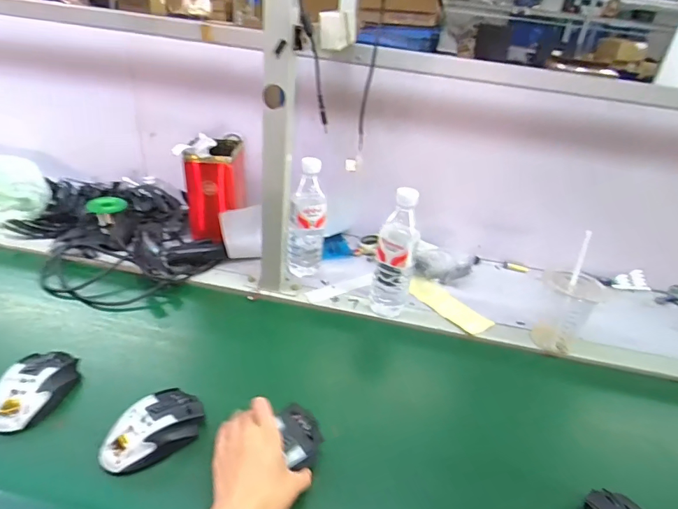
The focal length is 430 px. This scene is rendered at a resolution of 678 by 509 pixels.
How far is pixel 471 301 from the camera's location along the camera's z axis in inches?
34.31

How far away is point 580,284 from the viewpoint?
72.0 cm

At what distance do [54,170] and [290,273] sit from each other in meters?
0.711

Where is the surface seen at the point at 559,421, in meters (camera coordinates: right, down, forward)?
(0.352, 0.268, 0.683)

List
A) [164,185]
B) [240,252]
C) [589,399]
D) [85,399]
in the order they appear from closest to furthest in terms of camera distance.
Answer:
[85,399] < [589,399] < [240,252] < [164,185]

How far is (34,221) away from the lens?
873mm

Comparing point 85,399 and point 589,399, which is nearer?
point 85,399

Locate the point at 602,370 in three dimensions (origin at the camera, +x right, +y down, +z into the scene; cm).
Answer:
(42.8, 18.9, 69.6)

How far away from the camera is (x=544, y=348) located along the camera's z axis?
2.380ft

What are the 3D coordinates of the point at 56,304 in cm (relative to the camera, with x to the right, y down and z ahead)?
(-45.8, 8.1, 69.5)

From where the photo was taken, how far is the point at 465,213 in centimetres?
102.0

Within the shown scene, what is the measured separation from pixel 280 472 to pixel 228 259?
0.501 metres

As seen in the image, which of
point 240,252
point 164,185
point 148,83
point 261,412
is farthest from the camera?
point 164,185

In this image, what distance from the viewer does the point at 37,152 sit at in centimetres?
122.9

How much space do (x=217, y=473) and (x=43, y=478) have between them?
196 mm

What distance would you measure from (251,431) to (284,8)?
51.6 centimetres

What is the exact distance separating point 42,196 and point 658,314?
128.9 centimetres

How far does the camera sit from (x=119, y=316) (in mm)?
698

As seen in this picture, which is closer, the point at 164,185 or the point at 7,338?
the point at 7,338

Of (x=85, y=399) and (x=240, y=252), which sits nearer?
(x=85, y=399)

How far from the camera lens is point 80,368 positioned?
0.594m

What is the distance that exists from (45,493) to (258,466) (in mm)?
234

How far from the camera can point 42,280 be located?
2.409 feet
